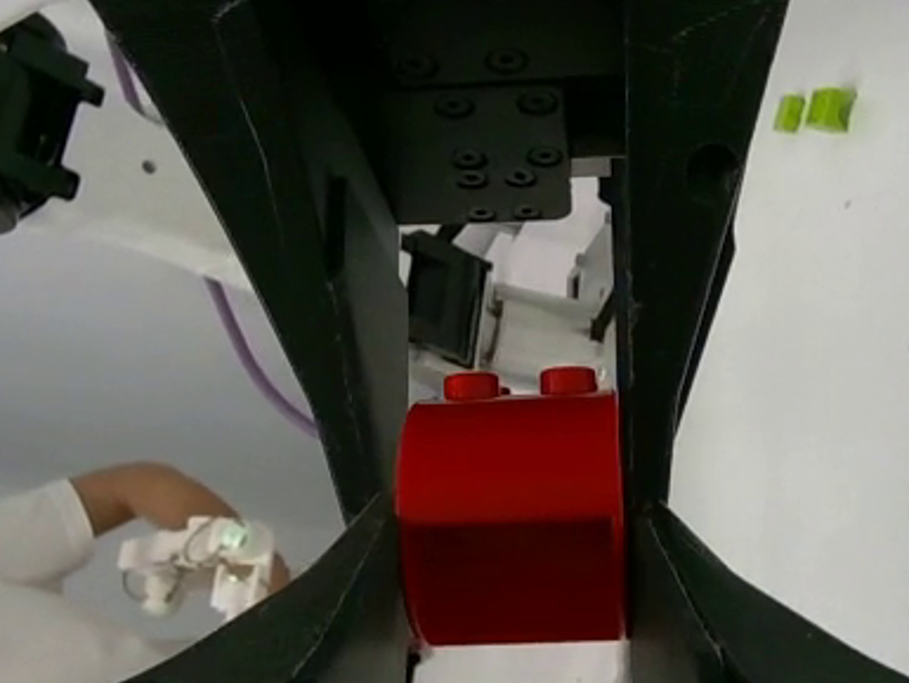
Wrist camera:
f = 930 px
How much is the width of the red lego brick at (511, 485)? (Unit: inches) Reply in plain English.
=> The breadth of the red lego brick at (511, 485) is about 1.2 in.
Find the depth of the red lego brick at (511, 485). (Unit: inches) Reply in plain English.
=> In this image, the depth of the red lego brick at (511, 485) is roughly 5.2 in.
